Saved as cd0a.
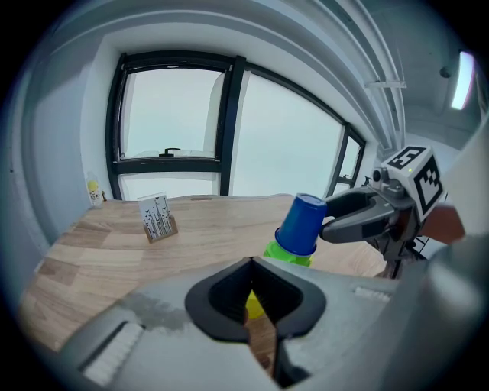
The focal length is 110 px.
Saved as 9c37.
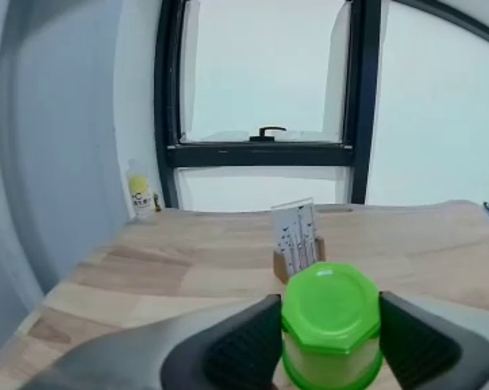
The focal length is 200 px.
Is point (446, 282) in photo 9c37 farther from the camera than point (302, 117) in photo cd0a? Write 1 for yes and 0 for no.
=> 0
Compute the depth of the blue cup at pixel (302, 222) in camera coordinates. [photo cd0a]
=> Roughly 14.2 cm
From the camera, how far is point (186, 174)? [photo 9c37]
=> Roughly 106.0 cm
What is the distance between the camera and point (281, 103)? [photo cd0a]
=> Roughly 87.1 cm
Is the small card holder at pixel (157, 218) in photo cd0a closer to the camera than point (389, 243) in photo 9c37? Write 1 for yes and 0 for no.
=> 1
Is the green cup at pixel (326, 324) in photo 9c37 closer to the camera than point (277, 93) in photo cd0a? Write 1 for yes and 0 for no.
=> 1
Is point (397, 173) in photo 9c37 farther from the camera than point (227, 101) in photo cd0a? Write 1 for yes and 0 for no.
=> 1
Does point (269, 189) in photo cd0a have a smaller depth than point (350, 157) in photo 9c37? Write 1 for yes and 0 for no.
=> 0
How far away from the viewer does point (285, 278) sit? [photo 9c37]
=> Roughly 36.0 cm
